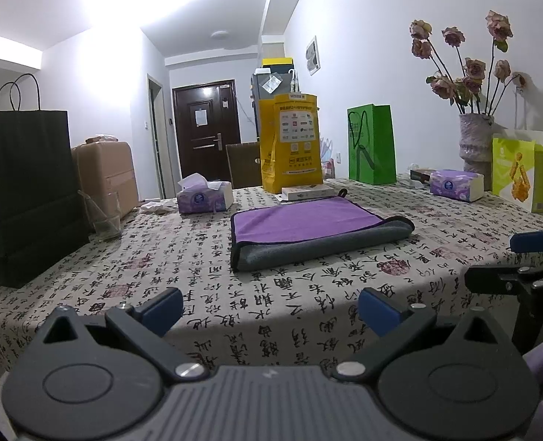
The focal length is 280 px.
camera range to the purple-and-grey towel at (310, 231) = 48.5 centimeters
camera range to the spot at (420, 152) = 116.7 centimeters
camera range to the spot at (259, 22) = 324.7 centimeters
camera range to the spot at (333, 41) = 184.7 centimeters
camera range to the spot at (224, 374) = 5.6 centimeters
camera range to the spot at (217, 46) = 403.1 centimeters
